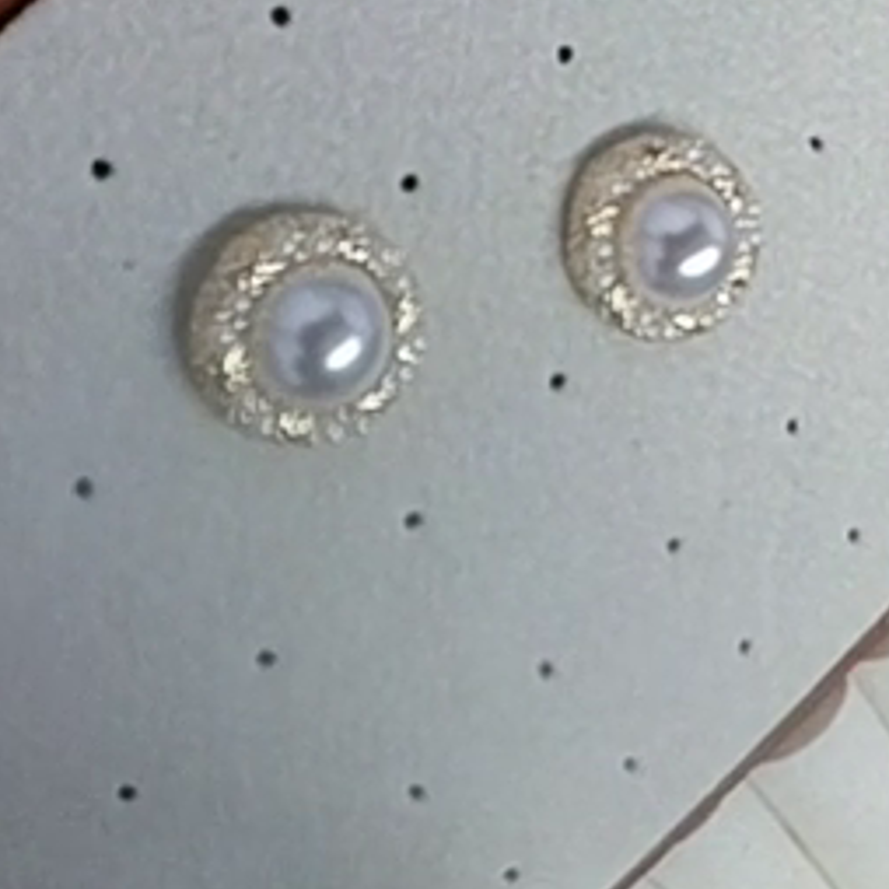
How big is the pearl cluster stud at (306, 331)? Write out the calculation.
True span ≈ 1.4 cm
Endpoints: (256, 432), (359, 226)
Apparent span = sqrt((359 - 256)^2 + (432 - 226)^2) = 230 px
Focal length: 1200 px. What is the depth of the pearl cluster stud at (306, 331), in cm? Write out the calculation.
Depth = focal length * true span / apparent span = 1200 * 1.4 / 230 = 7.3 cm
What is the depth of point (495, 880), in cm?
10.3
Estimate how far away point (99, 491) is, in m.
0.074
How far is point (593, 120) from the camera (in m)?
0.078
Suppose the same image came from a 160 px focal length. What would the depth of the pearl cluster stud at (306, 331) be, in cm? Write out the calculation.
Depth = focal length * true span / apparent span = 160 * 1.4 / 230 = 1.0 cm
